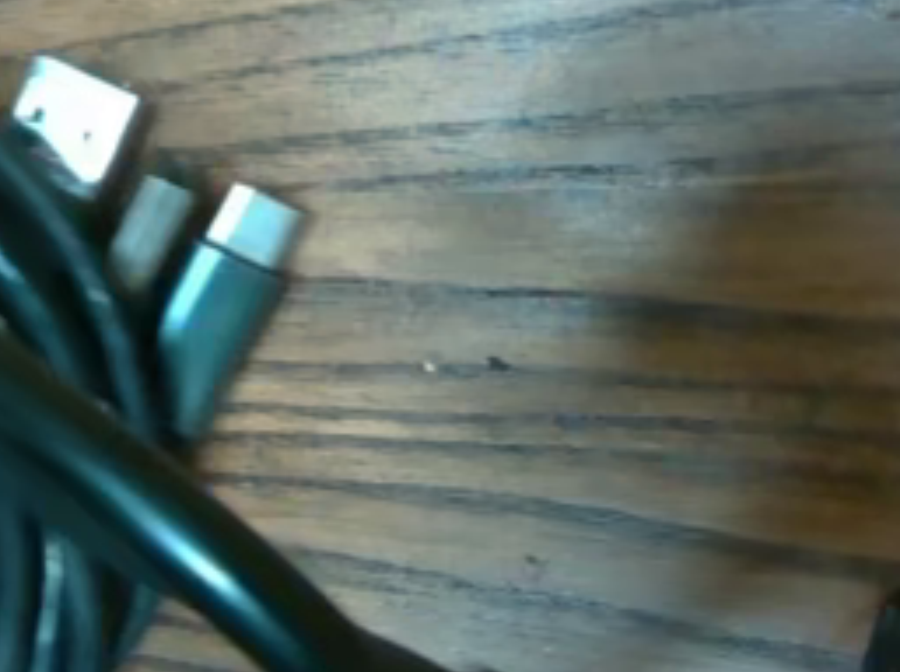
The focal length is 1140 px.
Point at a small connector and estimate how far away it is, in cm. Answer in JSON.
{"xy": [229, 285], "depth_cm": 12.3}
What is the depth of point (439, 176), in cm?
11.8
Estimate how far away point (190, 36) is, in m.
0.127
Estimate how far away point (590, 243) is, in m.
0.113
